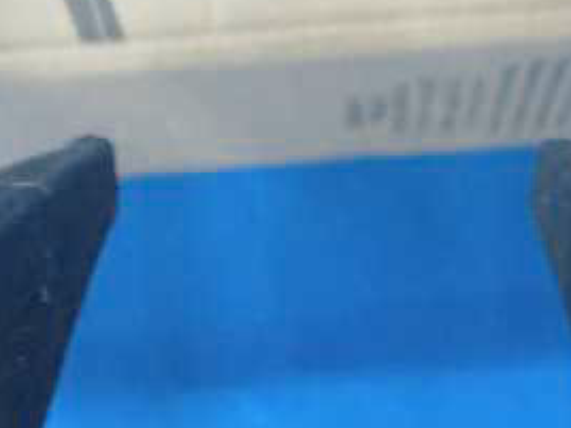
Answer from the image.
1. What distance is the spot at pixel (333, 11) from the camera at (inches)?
Estimated at 10.1 inches.
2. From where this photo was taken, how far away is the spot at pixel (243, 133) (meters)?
0.299 meters.
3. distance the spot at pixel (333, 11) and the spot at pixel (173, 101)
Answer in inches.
About 1.6 inches apart.
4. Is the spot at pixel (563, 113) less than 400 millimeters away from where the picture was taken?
yes
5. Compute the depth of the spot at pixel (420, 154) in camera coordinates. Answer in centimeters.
Maybe 32.3 centimeters.
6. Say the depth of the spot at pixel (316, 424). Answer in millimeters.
It's roughly 311 millimeters from the lens.
